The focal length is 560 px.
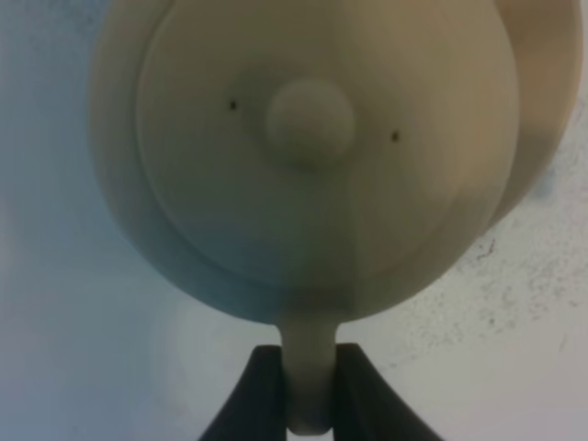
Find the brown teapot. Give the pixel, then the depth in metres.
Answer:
(309, 185), 0.093 metres

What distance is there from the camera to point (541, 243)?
0.16 m

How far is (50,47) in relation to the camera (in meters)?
0.16

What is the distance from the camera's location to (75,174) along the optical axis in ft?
0.54

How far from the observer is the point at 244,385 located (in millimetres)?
100

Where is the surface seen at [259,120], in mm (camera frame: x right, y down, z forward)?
(-6, -17, 90)

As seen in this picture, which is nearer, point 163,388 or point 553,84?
point 553,84

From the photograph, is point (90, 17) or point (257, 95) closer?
point (257, 95)

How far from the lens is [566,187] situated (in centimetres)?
15.9

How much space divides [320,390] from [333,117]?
2.02 inches

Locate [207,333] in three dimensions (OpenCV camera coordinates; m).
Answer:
(-0.029, 0.035, 0.177)

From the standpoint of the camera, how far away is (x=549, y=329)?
0.17 meters

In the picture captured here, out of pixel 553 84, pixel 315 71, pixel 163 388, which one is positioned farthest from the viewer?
pixel 163 388

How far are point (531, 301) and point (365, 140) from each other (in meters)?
0.10

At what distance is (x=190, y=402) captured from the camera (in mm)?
184

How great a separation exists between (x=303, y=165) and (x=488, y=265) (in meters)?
0.10

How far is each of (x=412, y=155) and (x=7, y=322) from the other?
14.8 centimetres

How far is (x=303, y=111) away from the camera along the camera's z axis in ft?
0.29
